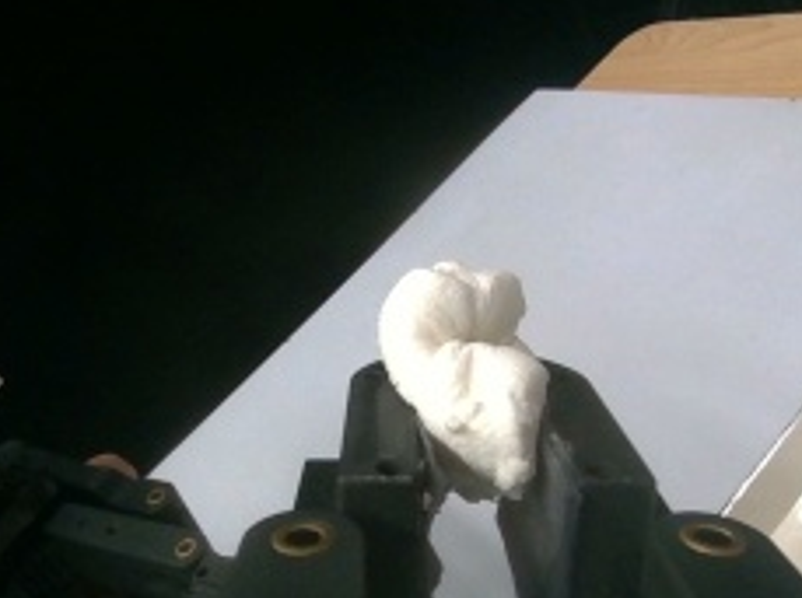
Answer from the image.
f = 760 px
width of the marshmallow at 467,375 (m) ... 0.016
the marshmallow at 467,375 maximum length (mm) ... 31
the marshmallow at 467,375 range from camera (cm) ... 9.2
